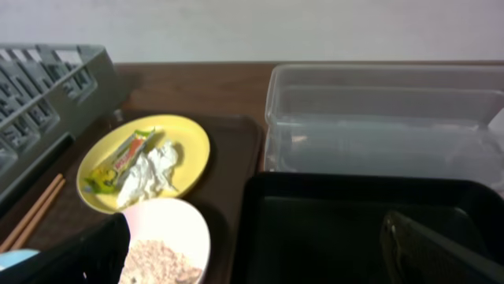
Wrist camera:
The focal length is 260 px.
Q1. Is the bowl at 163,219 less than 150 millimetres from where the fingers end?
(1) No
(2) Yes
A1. 1

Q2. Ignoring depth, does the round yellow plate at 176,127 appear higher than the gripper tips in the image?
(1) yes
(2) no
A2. 1

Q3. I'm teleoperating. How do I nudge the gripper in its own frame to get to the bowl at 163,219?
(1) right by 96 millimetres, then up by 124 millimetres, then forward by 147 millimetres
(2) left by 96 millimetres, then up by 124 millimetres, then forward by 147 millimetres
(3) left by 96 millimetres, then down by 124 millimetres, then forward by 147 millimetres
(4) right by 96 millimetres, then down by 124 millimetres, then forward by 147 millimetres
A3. 3

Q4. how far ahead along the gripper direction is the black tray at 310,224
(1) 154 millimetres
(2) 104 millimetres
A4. 1

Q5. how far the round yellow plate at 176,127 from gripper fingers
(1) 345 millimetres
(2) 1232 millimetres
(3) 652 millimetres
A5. 1

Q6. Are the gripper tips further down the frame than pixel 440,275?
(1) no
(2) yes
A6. 1

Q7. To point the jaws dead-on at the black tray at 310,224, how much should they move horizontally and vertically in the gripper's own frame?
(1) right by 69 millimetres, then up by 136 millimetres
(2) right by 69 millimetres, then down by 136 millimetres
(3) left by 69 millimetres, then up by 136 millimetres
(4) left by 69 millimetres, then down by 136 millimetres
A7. 2

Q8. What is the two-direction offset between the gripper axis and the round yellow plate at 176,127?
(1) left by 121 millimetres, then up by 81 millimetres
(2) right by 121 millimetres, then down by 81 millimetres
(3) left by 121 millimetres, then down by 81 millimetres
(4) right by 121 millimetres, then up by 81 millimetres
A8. 3

